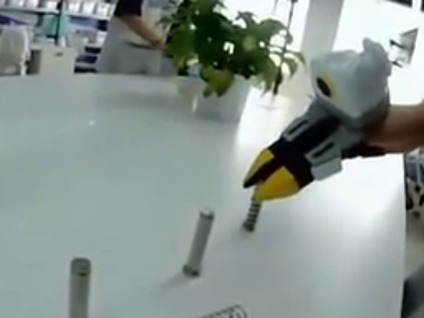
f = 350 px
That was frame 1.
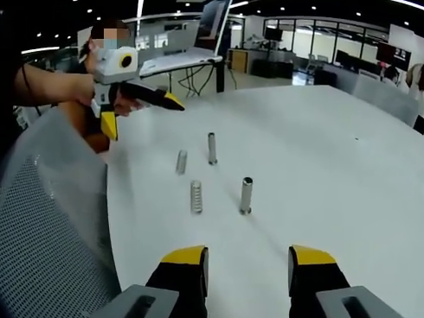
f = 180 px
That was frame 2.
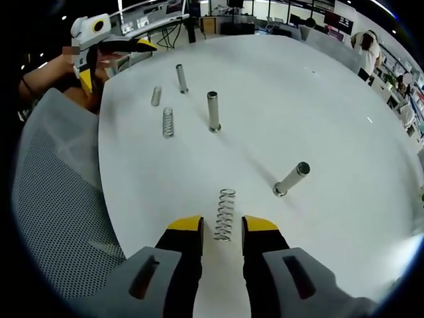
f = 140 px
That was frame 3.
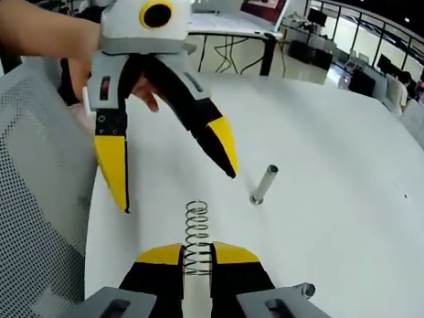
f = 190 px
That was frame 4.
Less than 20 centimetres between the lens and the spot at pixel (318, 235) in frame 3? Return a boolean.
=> True
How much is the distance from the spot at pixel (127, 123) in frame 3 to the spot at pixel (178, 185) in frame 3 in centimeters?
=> ~16.6 centimetres
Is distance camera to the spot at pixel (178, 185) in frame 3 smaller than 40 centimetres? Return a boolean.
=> True
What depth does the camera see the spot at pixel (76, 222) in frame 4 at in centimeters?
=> ~17.5 centimetres
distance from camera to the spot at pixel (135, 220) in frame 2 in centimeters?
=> ~23.4 centimetres
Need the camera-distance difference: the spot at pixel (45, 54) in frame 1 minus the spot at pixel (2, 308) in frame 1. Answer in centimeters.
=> ~244.3 centimetres
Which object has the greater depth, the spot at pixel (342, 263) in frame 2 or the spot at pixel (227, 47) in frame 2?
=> The spot at pixel (227, 47) in frame 2
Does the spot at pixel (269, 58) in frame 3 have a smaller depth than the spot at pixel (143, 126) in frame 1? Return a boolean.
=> True
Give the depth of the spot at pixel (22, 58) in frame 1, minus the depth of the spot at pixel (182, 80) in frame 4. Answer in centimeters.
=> 216.2 centimetres
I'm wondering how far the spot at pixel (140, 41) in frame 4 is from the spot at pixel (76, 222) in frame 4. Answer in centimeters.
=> ~20.2 centimetres
